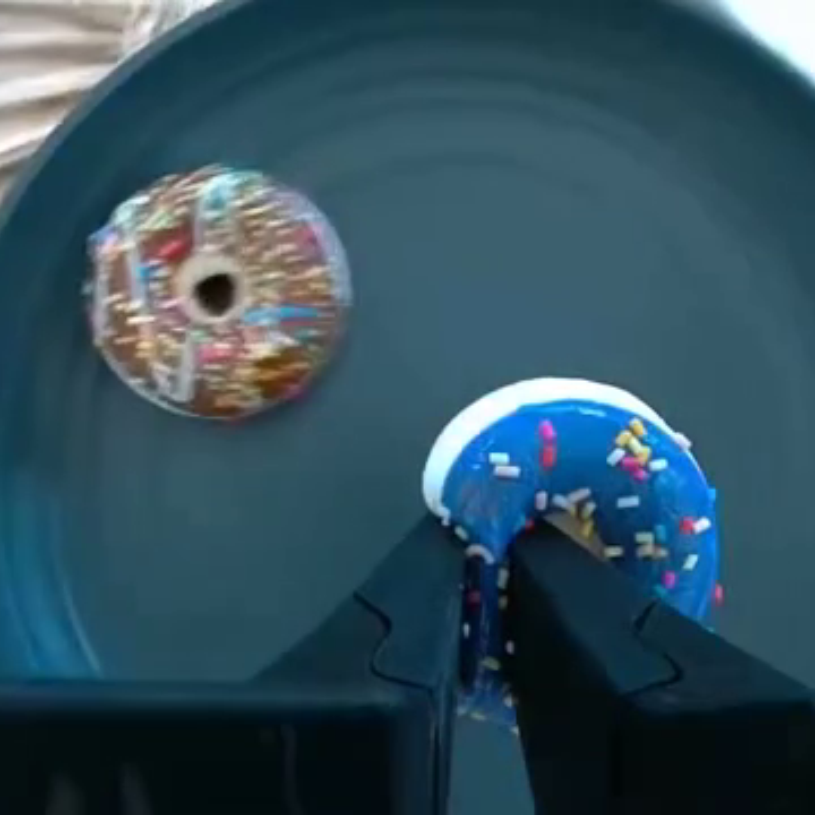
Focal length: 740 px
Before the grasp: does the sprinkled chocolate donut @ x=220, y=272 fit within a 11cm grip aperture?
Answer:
Yes
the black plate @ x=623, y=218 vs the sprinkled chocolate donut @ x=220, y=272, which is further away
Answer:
The black plate
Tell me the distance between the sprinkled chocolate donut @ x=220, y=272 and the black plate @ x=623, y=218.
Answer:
8.8cm
